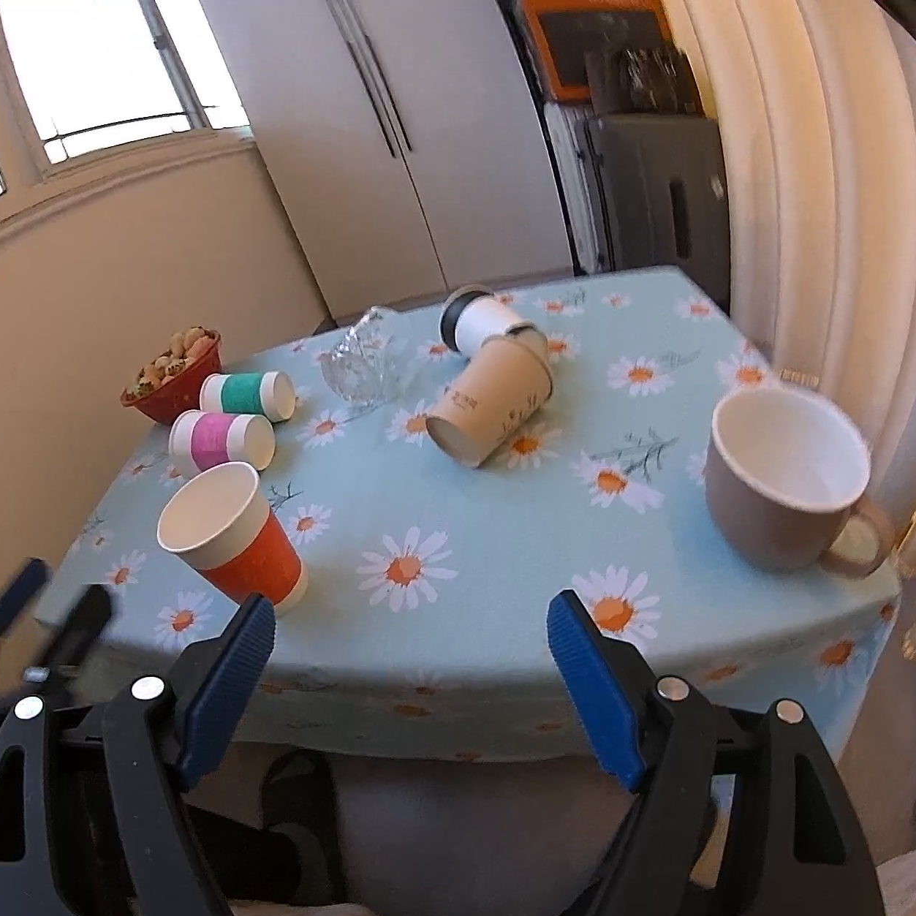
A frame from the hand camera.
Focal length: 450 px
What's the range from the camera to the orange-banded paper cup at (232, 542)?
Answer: approximately 0.237 metres
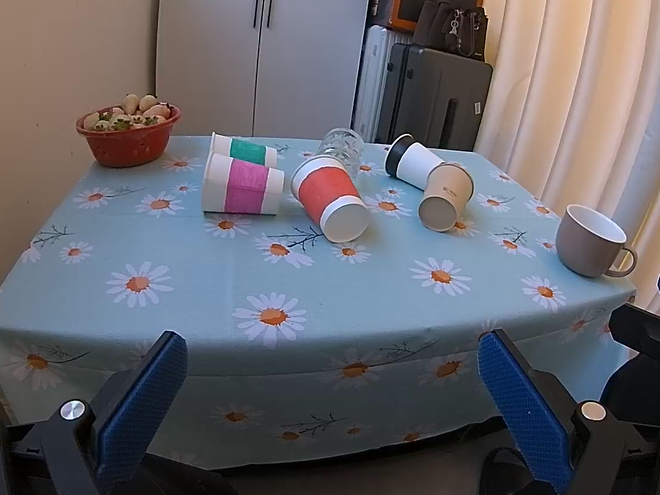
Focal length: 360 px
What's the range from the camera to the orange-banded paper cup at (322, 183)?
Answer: approximately 0.404 metres
